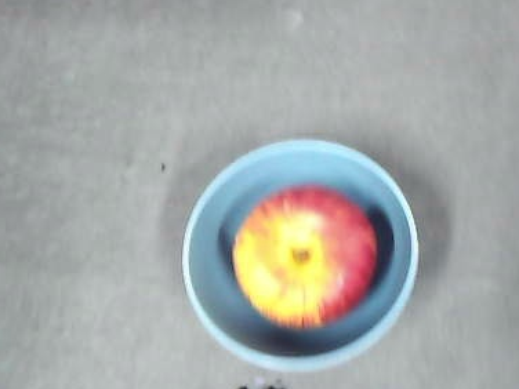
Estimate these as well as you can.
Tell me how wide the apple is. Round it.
3 inches

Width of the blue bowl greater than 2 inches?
yep

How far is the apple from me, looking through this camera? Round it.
12 inches

